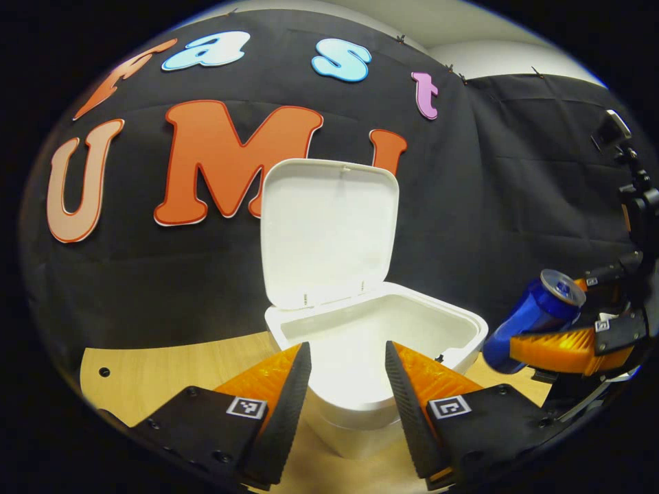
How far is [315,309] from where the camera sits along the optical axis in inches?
10.90

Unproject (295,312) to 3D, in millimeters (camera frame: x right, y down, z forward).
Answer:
(-44, 94, 264)

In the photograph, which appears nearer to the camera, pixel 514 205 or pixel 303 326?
pixel 303 326

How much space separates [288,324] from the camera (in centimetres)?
24.5

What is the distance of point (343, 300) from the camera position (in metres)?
0.301

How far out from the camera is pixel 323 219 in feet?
0.861

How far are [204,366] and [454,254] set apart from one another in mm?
904

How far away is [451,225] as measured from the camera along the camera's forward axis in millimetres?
720

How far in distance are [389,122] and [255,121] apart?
41.7 cm

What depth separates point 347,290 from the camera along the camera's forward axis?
12.09 inches

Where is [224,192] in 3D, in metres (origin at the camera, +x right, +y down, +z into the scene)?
(-0.220, -0.129, 0.410)

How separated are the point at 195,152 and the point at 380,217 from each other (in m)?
0.387

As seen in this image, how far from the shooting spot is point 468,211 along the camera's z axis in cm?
69.3

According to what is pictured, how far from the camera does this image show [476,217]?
68.9 cm

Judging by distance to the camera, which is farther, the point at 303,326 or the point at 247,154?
the point at 247,154

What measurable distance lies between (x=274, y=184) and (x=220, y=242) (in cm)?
28.8

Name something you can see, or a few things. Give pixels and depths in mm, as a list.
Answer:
- open bin (456, 322): 219 mm

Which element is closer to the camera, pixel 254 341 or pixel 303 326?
pixel 303 326
